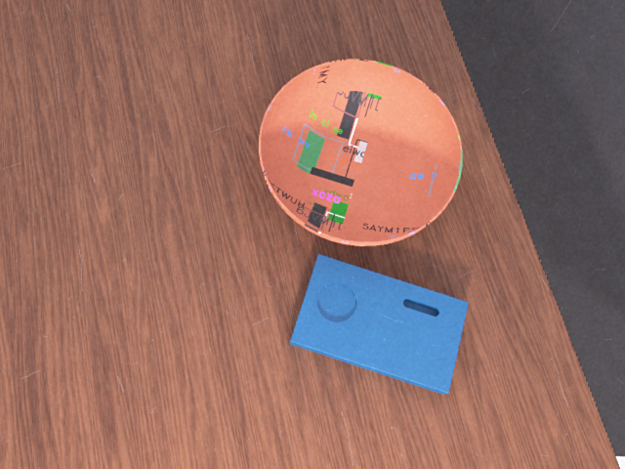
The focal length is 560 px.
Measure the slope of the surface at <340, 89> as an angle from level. 50°
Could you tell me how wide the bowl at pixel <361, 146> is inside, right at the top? 9.1 inches
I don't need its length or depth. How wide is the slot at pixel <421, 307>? 0.4 inches
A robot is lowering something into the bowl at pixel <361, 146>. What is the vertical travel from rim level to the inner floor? 2.7 inches
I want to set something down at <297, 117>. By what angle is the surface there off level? 44°
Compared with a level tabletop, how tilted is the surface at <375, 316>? 0°
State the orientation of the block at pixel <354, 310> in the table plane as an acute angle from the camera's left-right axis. 17°
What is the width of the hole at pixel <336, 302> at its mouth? 1.7 inches
